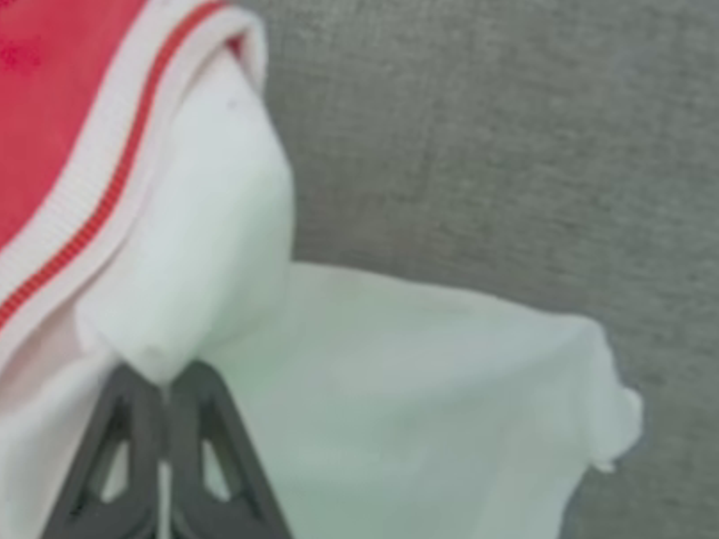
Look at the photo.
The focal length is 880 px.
What distance separates point (454, 175) from the camera?
15.7 cm

Tell me how far into the scene point (517, 292) sits, measured from the camera.
15.8 cm

I need to know if point (689, 52) is closer than 8 cm to the camera. (yes/no)
no

How far is point (365, 198) from where the picture was taken?
15.4 cm

In this picture, how far from the camera is point (458, 130)?
15.8 cm

Any idea how far point (525, 265) is from point (689, 52)?
4.6 cm

